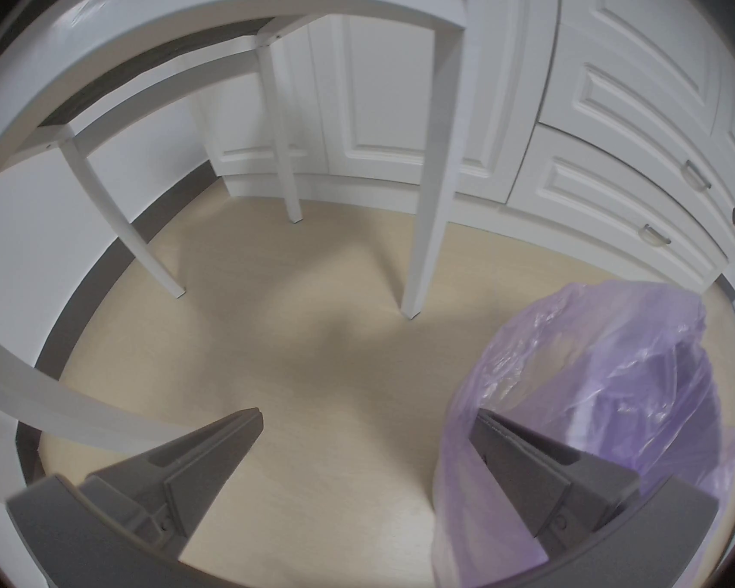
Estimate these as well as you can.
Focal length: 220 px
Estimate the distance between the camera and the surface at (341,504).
roughly 20.4 centimeters
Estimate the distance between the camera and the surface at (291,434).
roughly 25.7 centimeters
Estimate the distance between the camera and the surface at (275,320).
roughly 36.4 centimeters
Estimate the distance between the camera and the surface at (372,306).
roughly 37.6 centimeters
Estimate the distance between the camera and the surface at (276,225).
roughly 52.3 centimeters
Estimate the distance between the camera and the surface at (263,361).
roughly 32.0 centimeters
